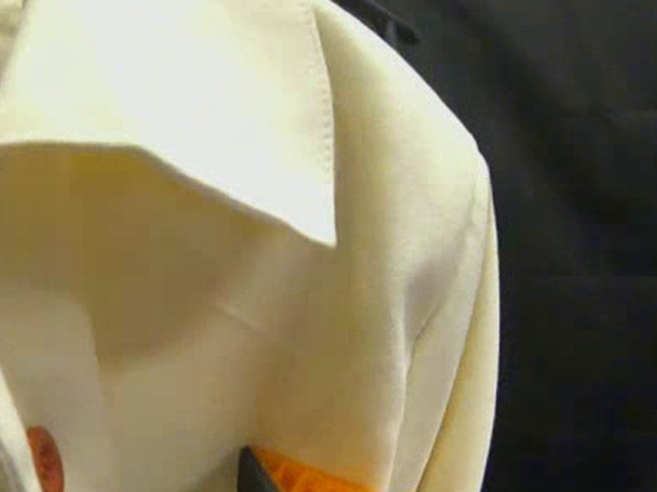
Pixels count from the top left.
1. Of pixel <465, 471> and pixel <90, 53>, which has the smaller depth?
Pixel <90, 53> is the nearer one.
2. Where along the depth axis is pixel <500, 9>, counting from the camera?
Its depth is about 126 centimeters.
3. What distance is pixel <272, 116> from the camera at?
I'd estimate 11 centimeters.
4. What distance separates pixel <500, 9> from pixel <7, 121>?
Best guess: 147 centimeters.
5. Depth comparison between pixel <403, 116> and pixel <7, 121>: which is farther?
I'd go with pixel <403, 116>.
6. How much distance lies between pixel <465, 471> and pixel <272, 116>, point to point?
Estimated: 12 centimeters.
